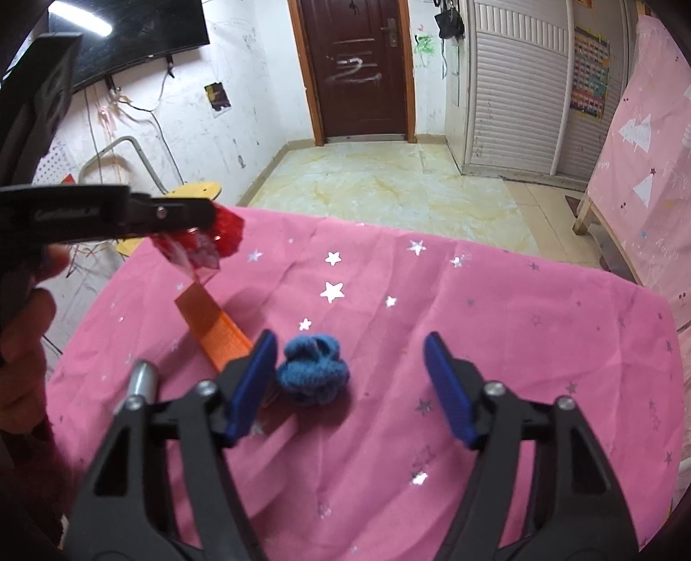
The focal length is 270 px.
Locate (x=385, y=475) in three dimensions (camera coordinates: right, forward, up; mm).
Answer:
(16, 96, -94)

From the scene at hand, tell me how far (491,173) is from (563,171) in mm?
666

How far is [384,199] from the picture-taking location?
1.55 m

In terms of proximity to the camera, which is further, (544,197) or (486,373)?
(544,197)

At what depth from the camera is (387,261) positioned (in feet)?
0.60

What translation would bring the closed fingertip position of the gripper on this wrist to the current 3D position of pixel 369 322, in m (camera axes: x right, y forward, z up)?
(0.010, 0.024, 0.007)

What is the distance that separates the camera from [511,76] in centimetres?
104.8

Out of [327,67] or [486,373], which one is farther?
[327,67]

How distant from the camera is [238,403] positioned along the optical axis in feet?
0.23

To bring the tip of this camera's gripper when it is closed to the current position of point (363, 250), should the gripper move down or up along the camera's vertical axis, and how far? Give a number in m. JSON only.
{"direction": "up", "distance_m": 0.052}

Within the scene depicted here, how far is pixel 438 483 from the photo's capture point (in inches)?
3.51

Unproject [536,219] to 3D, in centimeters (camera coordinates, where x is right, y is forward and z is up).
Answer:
(111.6, 129.4, 31.4)

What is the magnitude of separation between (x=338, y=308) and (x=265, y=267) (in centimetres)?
6.9

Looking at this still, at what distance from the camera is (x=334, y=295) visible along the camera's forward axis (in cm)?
16.9

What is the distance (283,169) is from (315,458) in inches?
85.89

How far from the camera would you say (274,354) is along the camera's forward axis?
0.11 m

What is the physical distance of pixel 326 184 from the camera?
5.732 feet

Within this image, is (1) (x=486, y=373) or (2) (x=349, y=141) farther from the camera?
(2) (x=349, y=141)

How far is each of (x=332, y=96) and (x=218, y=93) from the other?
1.05m

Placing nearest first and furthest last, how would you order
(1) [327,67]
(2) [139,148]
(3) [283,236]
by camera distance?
(3) [283,236], (2) [139,148], (1) [327,67]

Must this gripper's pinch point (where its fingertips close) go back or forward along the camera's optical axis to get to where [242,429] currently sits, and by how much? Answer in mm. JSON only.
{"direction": "back", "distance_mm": 62}

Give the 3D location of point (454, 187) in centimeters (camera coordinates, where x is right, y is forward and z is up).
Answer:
(67.7, 157.1, 54.9)

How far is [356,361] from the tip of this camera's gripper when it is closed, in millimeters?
15

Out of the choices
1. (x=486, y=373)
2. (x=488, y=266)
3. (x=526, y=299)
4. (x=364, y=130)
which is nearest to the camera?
(x=486, y=373)

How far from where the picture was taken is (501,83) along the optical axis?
1108mm

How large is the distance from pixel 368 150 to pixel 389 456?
2235 millimetres

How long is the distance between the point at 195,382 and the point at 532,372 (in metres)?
0.20
